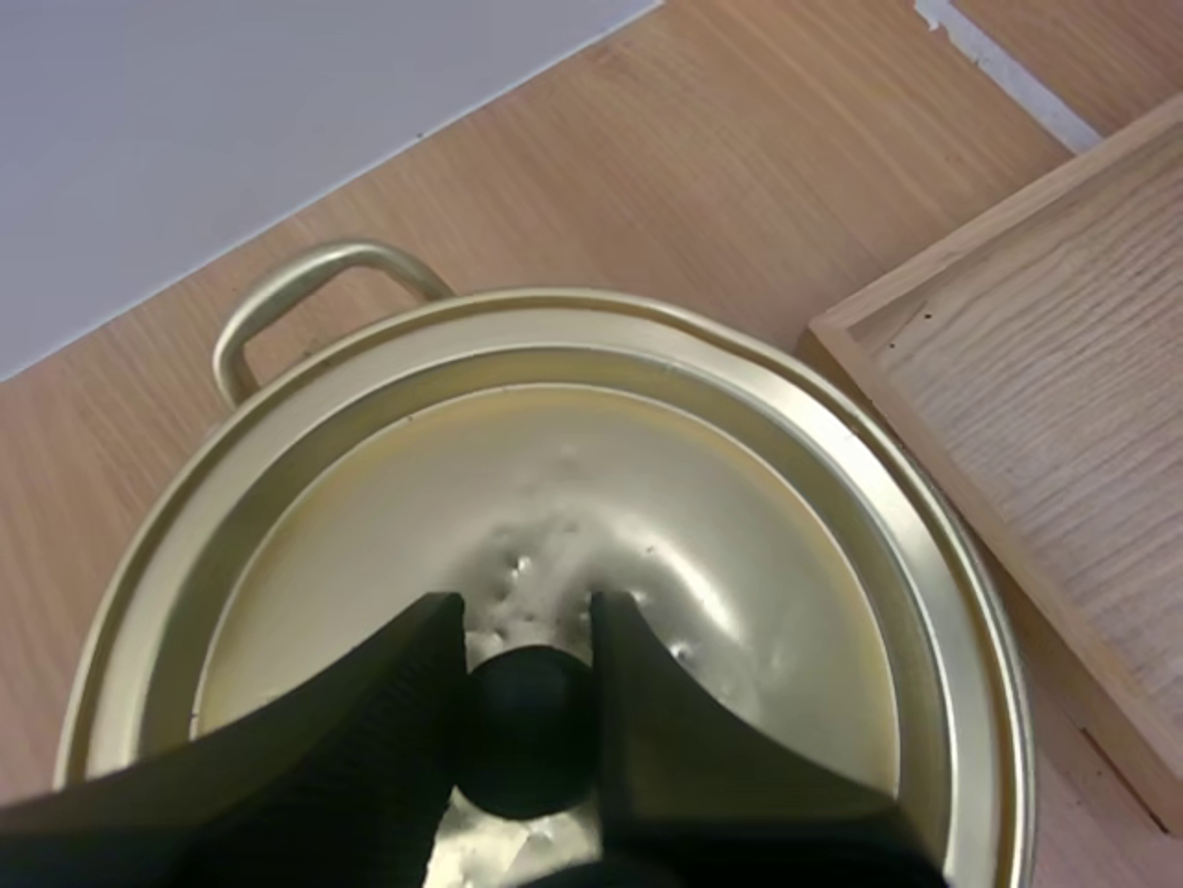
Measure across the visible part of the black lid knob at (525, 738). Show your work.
Actual span ≈ 2.6 cm
Edges: (525, 646), (525, 820)
Span in pixels = 820 - 646 = 174 px
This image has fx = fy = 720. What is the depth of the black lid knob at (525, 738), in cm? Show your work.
Depth = focal length * actual span / span in pixels = 720 * 2.6 / 174 = 10.8 cm
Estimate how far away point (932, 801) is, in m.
0.128
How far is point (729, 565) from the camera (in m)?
0.139
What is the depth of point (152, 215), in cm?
23.2
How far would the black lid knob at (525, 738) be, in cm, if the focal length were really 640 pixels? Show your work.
Depth = focal length * actual span / span in pixels = 640 * 2.6 / 174 = 9.6 cm
